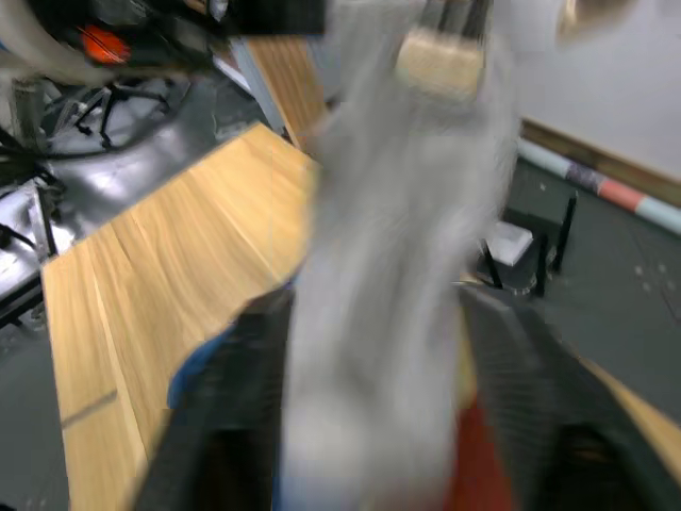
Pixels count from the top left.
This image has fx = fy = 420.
viewer distance to the point at (283, 187): 397 mm
viewer distance to the point at (221, 358): 70 mm
viewer distance to the point at (80, 317): 359 mm
viewer distance to the point at (485, 308): 88 mm
viewer distance to the point at (70, 341): 344 mm
viewer distance to the point at (60, 388): 315 mm
the point at (89, 411) depth estimate: 294 mm
